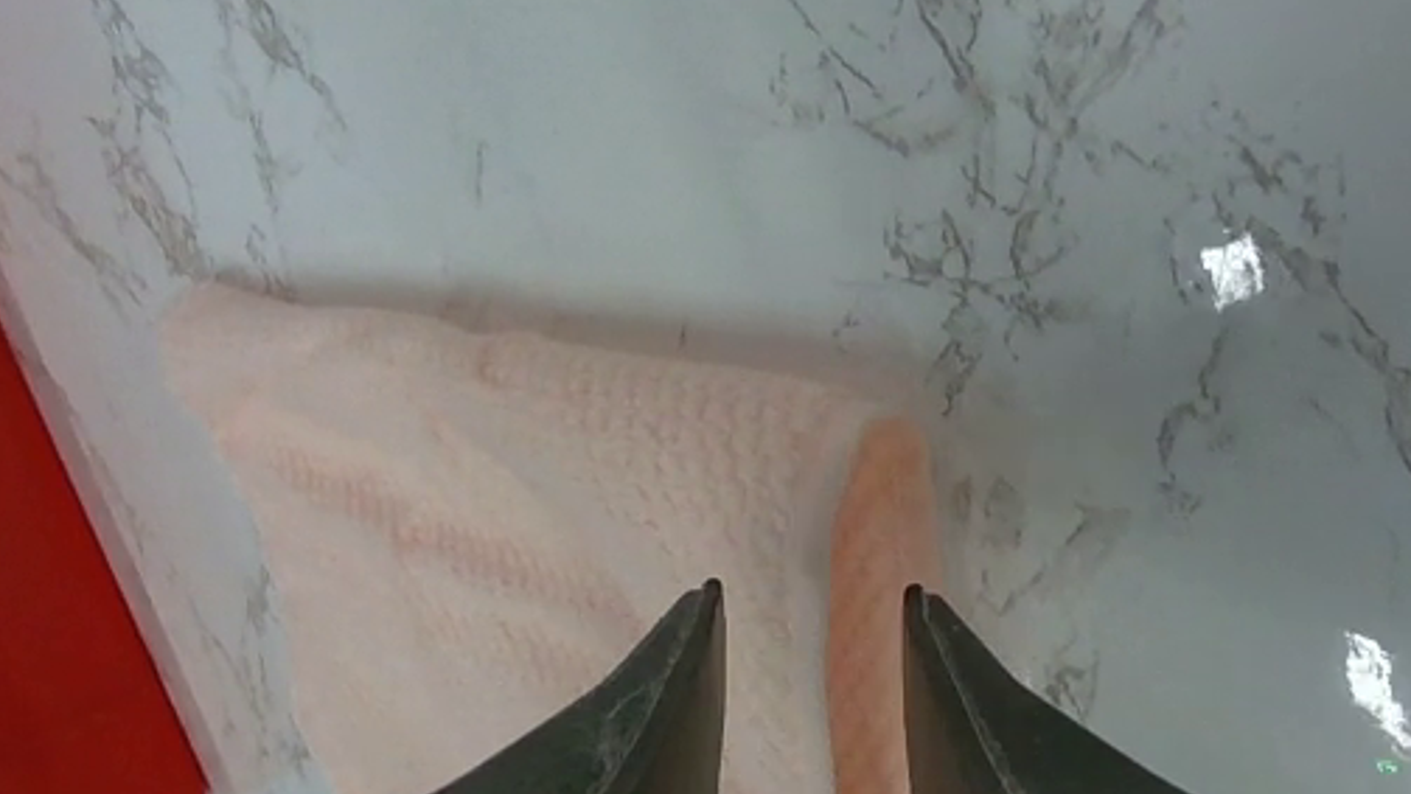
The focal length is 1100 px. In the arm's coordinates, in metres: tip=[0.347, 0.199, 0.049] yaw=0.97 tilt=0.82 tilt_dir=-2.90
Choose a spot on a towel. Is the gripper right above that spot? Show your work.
Towel: pixel (483, 509)
Going straight down, the gripper lands at: (960, 526)
Error right in the picture ≈ -0.117 m
Error up in the picture ≈ -0.023 m
Picture right, in the arm's axes = (cos(yaw), sin(yaw)) = (cos(0.97), sin(0.97)) = (0.565, 0.825)
Picture up, in the arm's axes = (-sin(yaw), cos(yaw)) = (-0.825, 0.565)
Move = error right × picture right + error up × picture up = -0.117 × (0.565, 0.825) + (-0.023) × (-0.825, 0.565) = (-0.047, -0.110) m
Target = tip + move = (0.347, 0.199) + (-0.047, -0.110) = (0.300, 0.089) m
Length of the move = √((-0.047)² + (-0.110)²) = 0.120 m
Lined up (within 0.02 m)? 0.120 ≥ 0.02, so no
